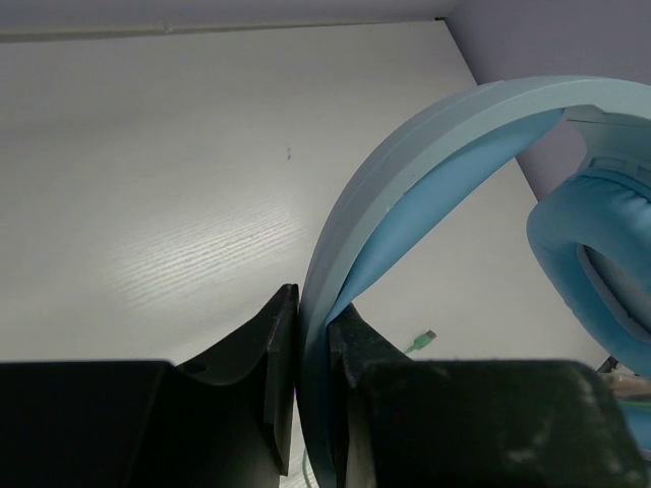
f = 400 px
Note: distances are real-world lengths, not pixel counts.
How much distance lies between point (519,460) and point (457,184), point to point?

about 9.6 centimeters

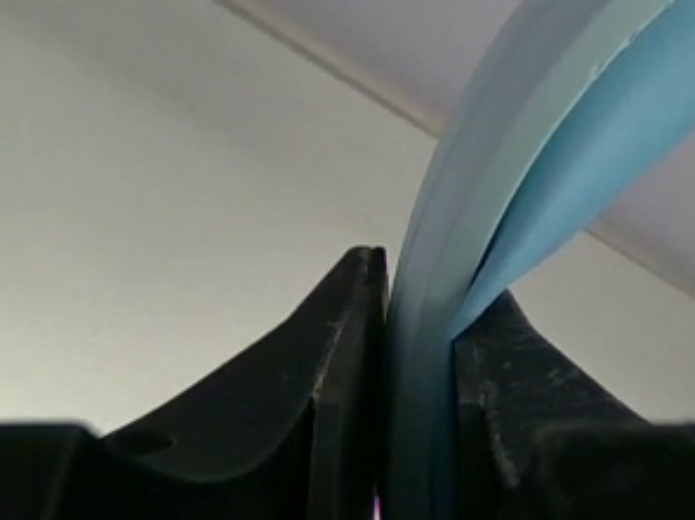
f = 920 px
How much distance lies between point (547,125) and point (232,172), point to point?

about 44.4 centimeters

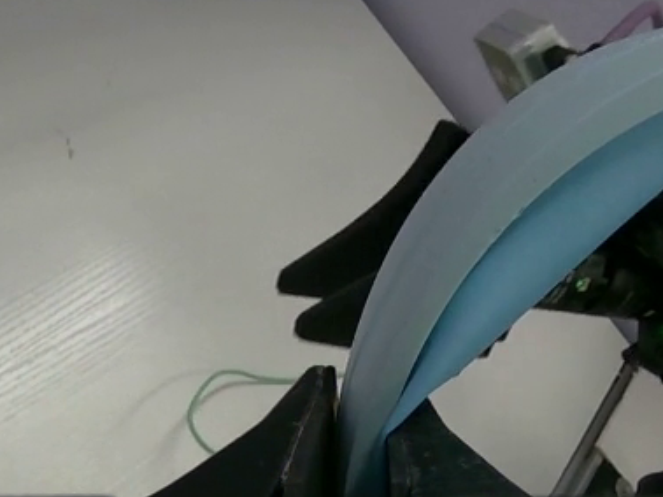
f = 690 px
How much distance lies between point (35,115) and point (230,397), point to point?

about 26.7 centimeters

